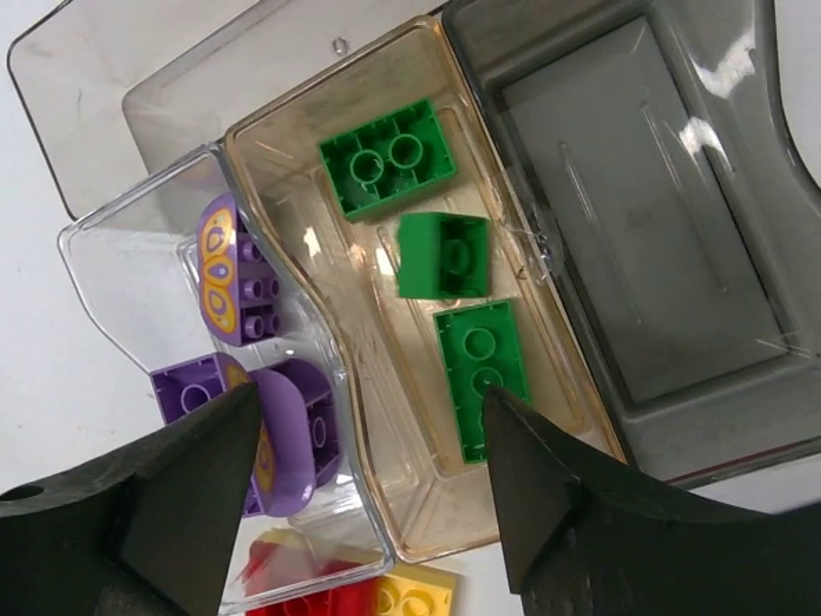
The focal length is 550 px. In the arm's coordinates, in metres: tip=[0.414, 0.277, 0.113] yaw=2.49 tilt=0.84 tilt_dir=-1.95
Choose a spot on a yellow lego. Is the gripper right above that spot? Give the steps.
Yellow lego: at (413, 612)
Where the gripper would land: (439, 358)
Gap right in the picture ≈ -0.010 m
Gap up in the picture ≈ -0.115 m
Picture right, in the arm's axes = (cos(yaw), sin(yaw)) = (cos(2.49), sin(2.49)) = (-0.795, 0.606)
Picture up, in the arm's axes = (-sin(yaw), cos(yaw)) = (-0.606, -0.795)
Move = gap right · picture right + gap up · picture up = -0.010 · (-0.795, 0.606) + (-0.115) · (-0.606, -0.795) = (0.078, 0.085) m
Goal = tip + move = (0.414, 0.277) + (0.078, 0.085) = (0.492, 0.362) m
Distance to move = √(0.078² + 0.085²) = 0.115 m
Lined up (within 0.02 m)? 0.115 ≥ 0.02, so no
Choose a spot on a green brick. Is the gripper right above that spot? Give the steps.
Green brick: at (478, 335)
Where the gripper would land: (439, 358)
Gap right in the picture ≈ 0.018 m
Gap up in the picture ≈ 0.011 m
Picture right, in the arm's axes = (cos(yaw), sin(yaw)) = (cos(2.49), sin(2.49)) = (-0.795, 0.606)
Picture up, in the arm's axes = (-sin(yaw), cos(yaw)) = (-0.606, -0.795)
Move = gap right · picture right + gap up · picture up = 0.018 · (-0.795, 0.606) + 0.011 · (-0.606, -0.795) = (-0.021, 0.002) m
Goal = tip + move = (0.414, 0.277) + (-0.021, 0.002) = (0.393, 0.279) m
Distance to move = √((-0.021)² + 0.002²) = 0.021 m
Lined up (within 0.02 m)? 0.021 ≥ 0.02, so no
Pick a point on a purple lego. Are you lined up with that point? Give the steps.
Purple lego: at (237, 283)
Where the gripper would land: (439, 358)
Gap right in the picture ≈ -0.077 m
Gap up in the picture ≈ 0.033 m
Picture right, in the arm's axes = (cos(yaw), sin(yaw)) = (cos(2.49), sin(2.49)) = (-0.795, 0.606)
Picture up, in the arm's axes = (-sin(yaw), cos(yaw)) = (-0.606, -0.795)
Move = gap right · picture right + gap up · picture up = -0.077 · (-0.795, 0.606) + 0.033 · (-0.606, -0.795) = (0.041, -0.073) m
Goal = tip + move = (0.414, 0.277) + (0.041, -0.073) = (0.455, 0.204) m
Distance to move = √(0.041² + (-0.073)²) = 0.084 m
Lined up (within 0.02 m)? 0.084 ≥ 0.02, so no
